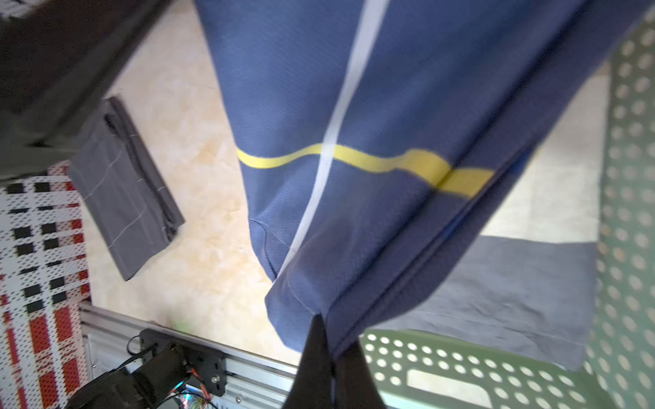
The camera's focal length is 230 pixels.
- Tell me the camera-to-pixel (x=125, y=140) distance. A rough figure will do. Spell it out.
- Thirty-nine centimetres.
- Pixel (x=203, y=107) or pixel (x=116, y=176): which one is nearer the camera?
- Pixel (x=203, y=107).
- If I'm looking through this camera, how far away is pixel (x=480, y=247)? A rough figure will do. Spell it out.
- Twenty centimetres.
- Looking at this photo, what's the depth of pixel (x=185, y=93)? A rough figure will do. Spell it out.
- Thirty-five centimetres.
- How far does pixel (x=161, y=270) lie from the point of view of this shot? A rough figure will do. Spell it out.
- Forty-one centimetres.
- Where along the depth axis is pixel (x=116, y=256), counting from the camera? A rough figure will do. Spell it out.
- Forty-three centimetres.
